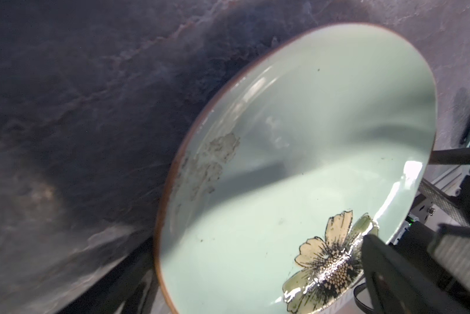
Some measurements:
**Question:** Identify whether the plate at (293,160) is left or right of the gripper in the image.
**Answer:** right

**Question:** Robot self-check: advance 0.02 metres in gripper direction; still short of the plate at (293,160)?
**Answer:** yes

